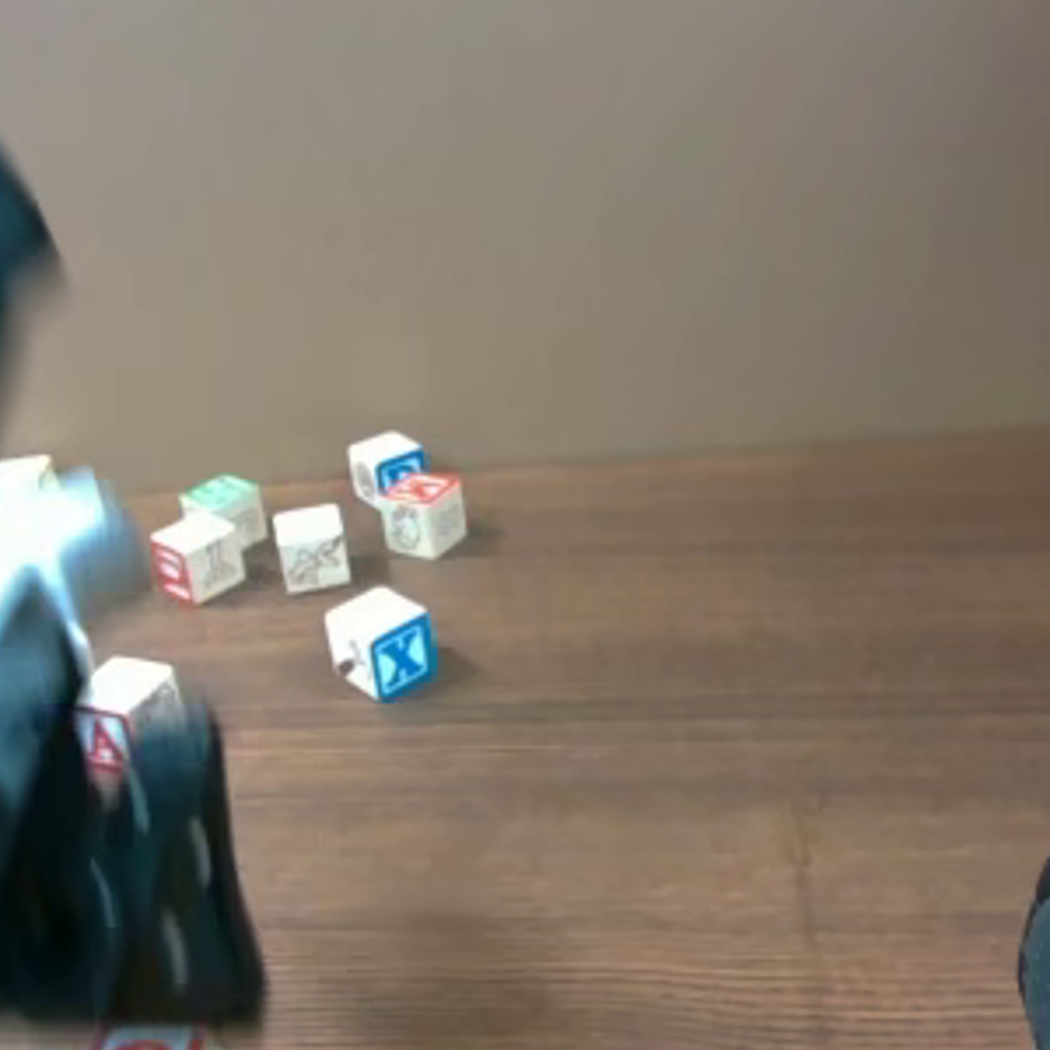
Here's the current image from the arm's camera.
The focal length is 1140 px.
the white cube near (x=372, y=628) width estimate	4.2 cm.
